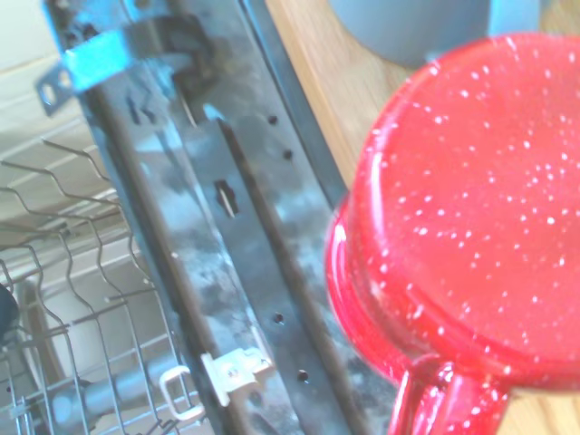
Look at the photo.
Along the viewing direction, how far away is the spot at pixel (107,414)? (in cm) Number only. 49.7
How far away from the viewer does the spot at pixel (107,48) sit? (in cm) Number only. 25.8
does the spot at pixel (241,323) exceed 40 centimetres in distance from the camera
Write 1 for yes and 0 for no. 0
At what distance from the camera does the spot at pixel (311,173) appear? (in cm) Number only. 28.1
